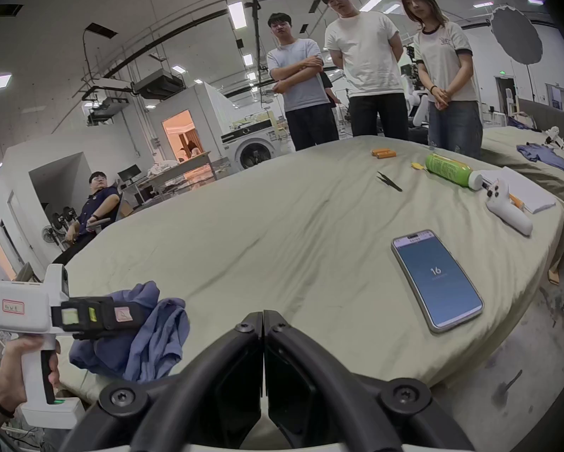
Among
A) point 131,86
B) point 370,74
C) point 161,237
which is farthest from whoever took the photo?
point 131,86

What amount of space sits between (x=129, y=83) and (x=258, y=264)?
22.924 ft

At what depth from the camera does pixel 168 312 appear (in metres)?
0.245

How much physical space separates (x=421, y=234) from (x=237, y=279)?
0.978ft

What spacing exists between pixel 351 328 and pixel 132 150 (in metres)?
7.845

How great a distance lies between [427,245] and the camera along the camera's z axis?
0.776ft

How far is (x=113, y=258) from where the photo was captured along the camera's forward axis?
0.561 m

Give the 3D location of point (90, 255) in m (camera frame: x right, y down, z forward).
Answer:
(-0.964, 0.153, 0.699)

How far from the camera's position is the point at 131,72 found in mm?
4089

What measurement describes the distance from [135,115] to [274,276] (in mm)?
7700

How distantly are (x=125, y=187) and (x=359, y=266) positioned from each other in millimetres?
7006

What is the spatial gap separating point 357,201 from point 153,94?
7.084 metres

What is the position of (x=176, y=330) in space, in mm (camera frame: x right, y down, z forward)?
(-148, 150, 237)

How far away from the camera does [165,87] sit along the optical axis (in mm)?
4480

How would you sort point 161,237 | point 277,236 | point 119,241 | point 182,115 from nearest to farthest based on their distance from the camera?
point 277,236 < point 161,237 < point 119,241 < point 182,115

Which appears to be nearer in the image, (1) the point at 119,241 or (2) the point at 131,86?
(1) the point at 119,241

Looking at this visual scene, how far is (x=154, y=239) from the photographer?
59.2 centimetres

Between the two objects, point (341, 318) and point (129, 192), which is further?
point (129, 192)

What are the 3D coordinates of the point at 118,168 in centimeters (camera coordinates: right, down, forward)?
(-508.1, -182.3, 473.8)

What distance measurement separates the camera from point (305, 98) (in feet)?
4.423

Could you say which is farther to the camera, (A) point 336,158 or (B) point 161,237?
(A) point 336,158

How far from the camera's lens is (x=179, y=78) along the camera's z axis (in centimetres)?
523.5

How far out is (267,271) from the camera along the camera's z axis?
1.034 feet
